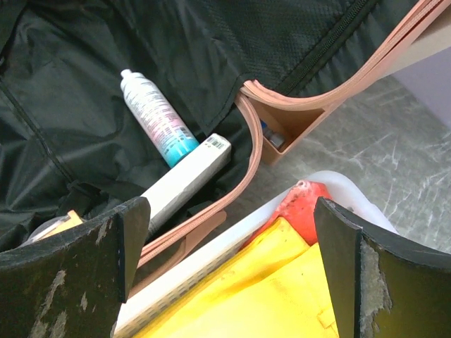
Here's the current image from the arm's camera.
Q1. Is the spray bottle seen at (154, 120) on the left or right of the gripper as seen in the photo? Format: JSON
A1. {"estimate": "left"}

Q2. Going 10 cm along the direction the fingers point: short of the spray bottle seen at (154, 120) still? Format: JSON
A2. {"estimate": true}

Q3. L/R offset to the yellow cloth seen at (278, 282) from the tips in centimetres? Format: JSON Positive means right.
A3. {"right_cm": 3.7}

Q4. Please report the left/right offset of the luggage seen at (45, 91) from the gripper. Answer in centimetres. Format: JSON Count right as positive.
A4. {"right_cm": -23.9}

Q5. How far would the fingers have to move in a straight line to touch the white carton seen at (187, 179) in centimetres? Format: JSON
A5. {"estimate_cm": 17.6}

Q6. With 33 cm more along my pointing direction, would I still be short of the luggage seen at (45, 91)? Format: JSON
A6. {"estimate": false}

